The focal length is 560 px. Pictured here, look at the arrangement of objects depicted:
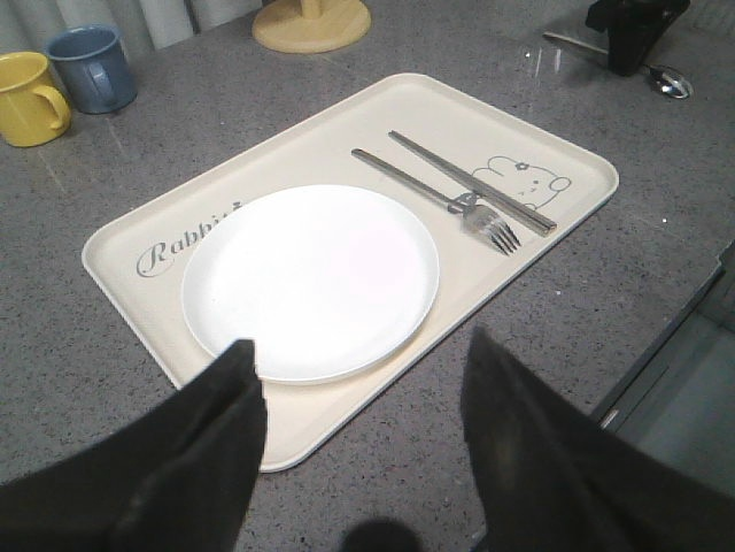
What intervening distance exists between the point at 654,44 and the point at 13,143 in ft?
2.137

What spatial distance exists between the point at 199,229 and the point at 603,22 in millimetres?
407

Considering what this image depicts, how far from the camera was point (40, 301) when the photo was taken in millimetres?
426

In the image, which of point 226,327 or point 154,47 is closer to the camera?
point 226,327

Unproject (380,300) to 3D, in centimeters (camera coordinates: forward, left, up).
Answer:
(39.6, -0.9, -3.5)

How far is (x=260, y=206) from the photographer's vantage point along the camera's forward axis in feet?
1.493

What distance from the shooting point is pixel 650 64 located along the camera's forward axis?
594 millimetres

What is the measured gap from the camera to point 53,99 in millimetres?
541

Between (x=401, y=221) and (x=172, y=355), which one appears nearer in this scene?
(x=172, y=355)

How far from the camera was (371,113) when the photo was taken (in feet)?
1.869

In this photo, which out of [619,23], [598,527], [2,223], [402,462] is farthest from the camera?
[619,23]

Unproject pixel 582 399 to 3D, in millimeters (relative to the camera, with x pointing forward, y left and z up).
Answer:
(342, -129, -90)

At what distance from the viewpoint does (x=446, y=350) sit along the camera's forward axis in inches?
14.63

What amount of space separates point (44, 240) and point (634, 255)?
0.470 m

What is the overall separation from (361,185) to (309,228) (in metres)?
0.069

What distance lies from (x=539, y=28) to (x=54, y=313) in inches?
23.20

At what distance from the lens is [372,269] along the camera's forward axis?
417mm

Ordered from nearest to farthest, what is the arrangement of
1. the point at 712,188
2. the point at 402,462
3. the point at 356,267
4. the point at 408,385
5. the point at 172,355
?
the point at 402,462 < the point at 408,385 < the point at 172,355 < the point at 356,267 < the point at 712,188

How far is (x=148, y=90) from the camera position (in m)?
0.637

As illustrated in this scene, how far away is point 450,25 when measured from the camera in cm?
69.4

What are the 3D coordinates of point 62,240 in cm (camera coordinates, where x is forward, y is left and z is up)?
(47.3, 25.5, 0.8)

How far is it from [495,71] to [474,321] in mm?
336

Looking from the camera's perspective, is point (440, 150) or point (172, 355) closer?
point (172, 355)
